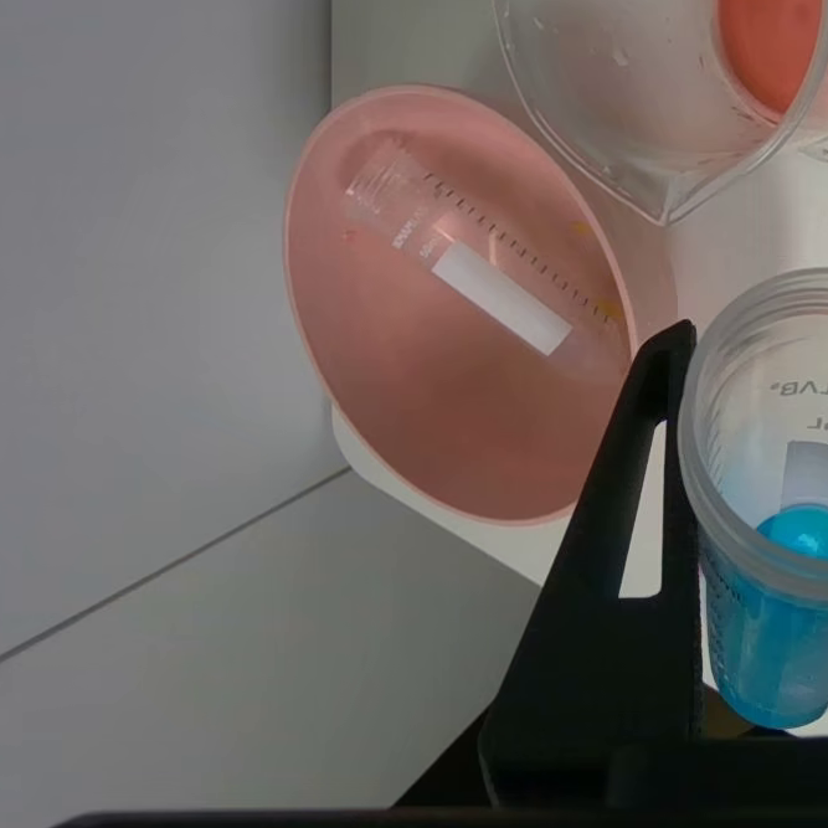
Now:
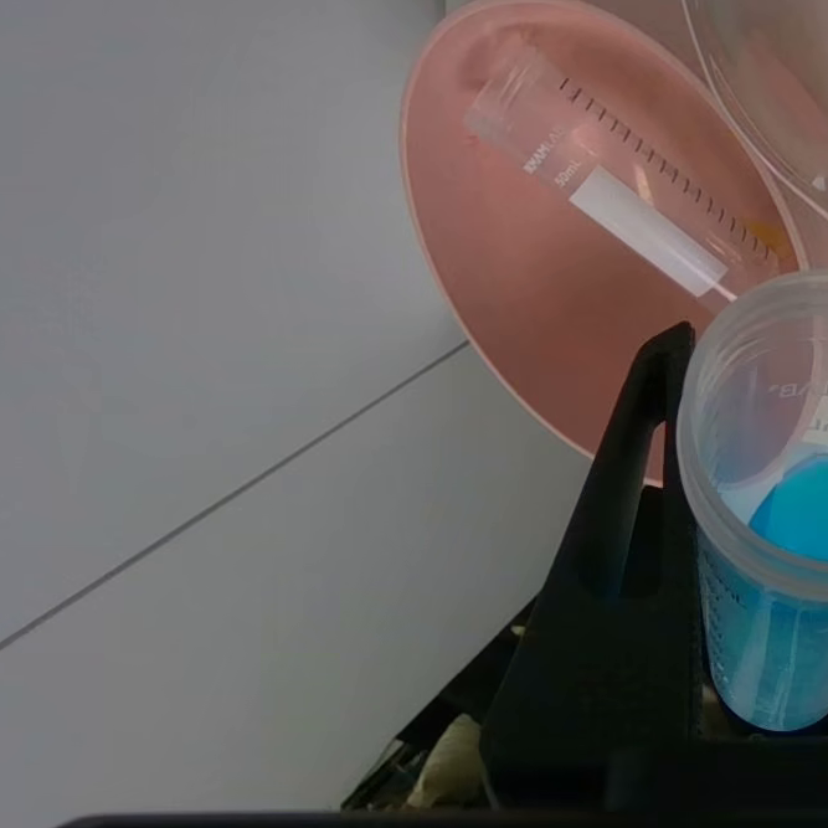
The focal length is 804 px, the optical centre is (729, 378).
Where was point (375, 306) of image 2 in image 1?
[248, 420]
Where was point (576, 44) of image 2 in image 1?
[438, 145]
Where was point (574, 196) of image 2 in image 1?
[435, 267]
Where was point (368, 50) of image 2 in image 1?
[257, 178]
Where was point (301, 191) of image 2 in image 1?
[184, 298]
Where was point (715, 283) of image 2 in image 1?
[561, 341]
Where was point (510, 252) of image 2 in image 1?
[381, 337]
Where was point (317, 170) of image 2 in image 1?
[201, 280]
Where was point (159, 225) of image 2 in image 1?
[43, 314]
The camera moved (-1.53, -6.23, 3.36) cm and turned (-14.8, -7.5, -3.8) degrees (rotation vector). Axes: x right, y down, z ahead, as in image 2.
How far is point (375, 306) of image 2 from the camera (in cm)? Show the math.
Same point in image 1: (248, 420)
Lens distortion: small
Corrected for the turn = (248, 420) rotated by (14.8, 7.5, 3.8) degrees = (377, 186)
Shift in y = 186 - 306 = -120 px
Pixels from centre = 186 - 378 = -192 px
Depth = (focal length · move down - pixels from centre · move ahead) / shift = (804 · (-6.23) - (-192) · 3.36) / (-120) = (-5008.92 - (-645.12)) / (-120) = -4363.8 / (-120) = 36.4 cm
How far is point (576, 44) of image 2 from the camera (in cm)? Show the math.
Same point in image 1: (438, 145)
Lens distortion: small
Corrected for the turn = (438, 145) rotated by (14.8, 7.5, 3.8) degrees = (550, -107)
Shift in y = -107 - 44 = -151 px
Pixels from centre = -107 - 378 = -485 px
Depth = (focal length · move down - pixels from centre · move ahead) / shift = (804 · (-6.23) - (-485) · 3.36) / (-151) = (-5008.92 - (-1629.6)) / (-151) = -3379.32 / (-151) = 22.4 cm
